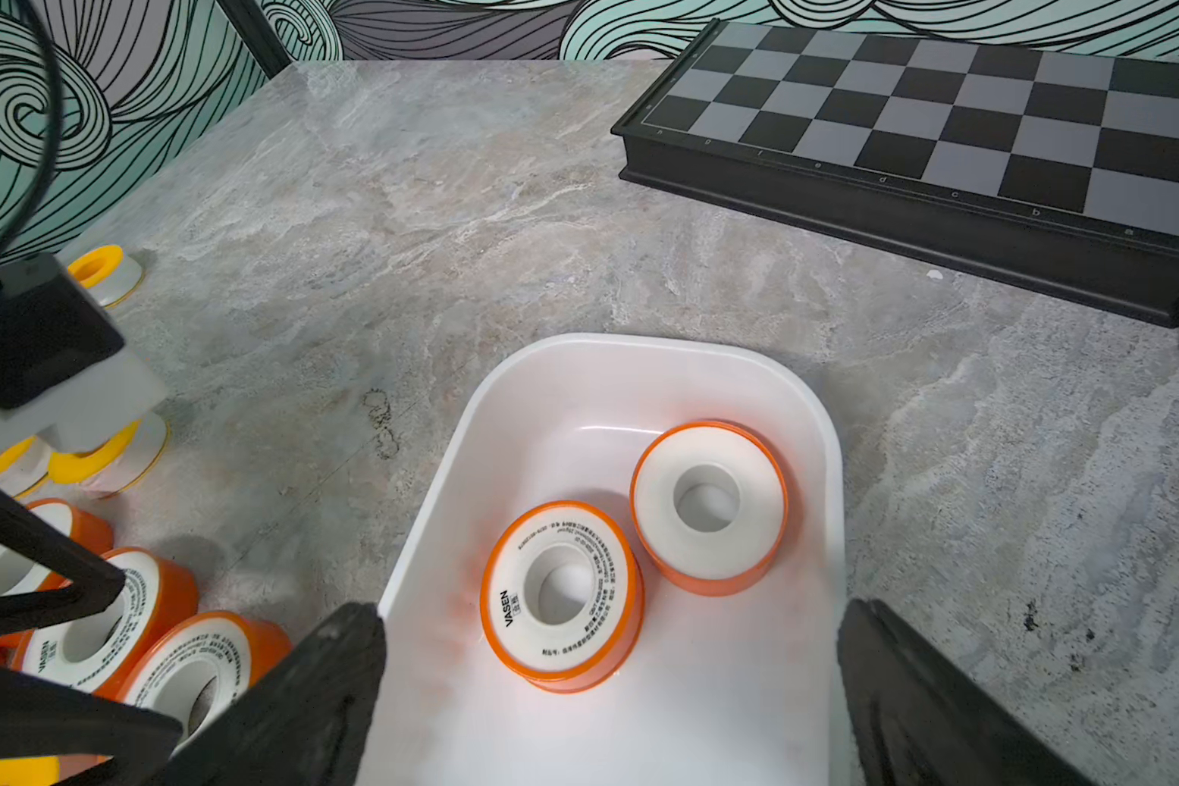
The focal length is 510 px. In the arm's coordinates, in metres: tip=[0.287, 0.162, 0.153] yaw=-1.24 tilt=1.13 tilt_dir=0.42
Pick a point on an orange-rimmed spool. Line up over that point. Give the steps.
Orange-rimmed spool: pixel (562, 591)
Going straight down, the gripper lands at: (668, 705)
Offset right in the image: about -0.045 m
Offset up in the image: about 0.040 m
Image right, in the arm's axes = (cos(yaw), sin(yaw)) = (cos(-1.24), sin(-1.24)) = (0.325, -0.946)
Image up, in the arm's axes = (-sin(yaw), cos(yaw)) = (0.946, 0.325)
Move = offset right * image right + offset up * image up = -0.045 * (0.325, -0.946) + 0.040 * (0.946, 0.325) = (0.023, 0.056) m
Target = tip + move = (0.287, 0.162) + (0.023, 0.056) = (0.310, 0.218) m
Distance to move = sqrt(0.023^2 + 0.056^2) = 0.061 m
Lined up before the move (within 0.02 m)? 0.061 >= 0.02, so no
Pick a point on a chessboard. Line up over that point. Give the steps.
Chessboard: pixel (1072, 148)
Going straight down, the gripper lands at: (668, 705)
Offset right in the image: about 0.259 m
Offset up in the image: about 0.253 m
Image right, in the arm's axes = (cos(yaw), sin(yaw)) = (cos(-1.24), sin(-1.24)) = (0.325, -0.946)
Image up, in the arm's axes = (-sin(yaw), cos(yaw)) = (0.946, 0.325)
Move = offset right * image right + offset up * image up = 0.259 * (0.325, -0.946) + 0.253 * (0.946, 0.325) = (0.324, -0.163) m
Target = tip + move = (0.287, 0.162) + (0.324, -0.163) = (0.611, -0.001) m
Distance to move = sqrt(0.324^2 + (-0.163)^2) = 0.363 m
Lined up before the move (within 0.02 m)? 0.363 >= 0.02, so no
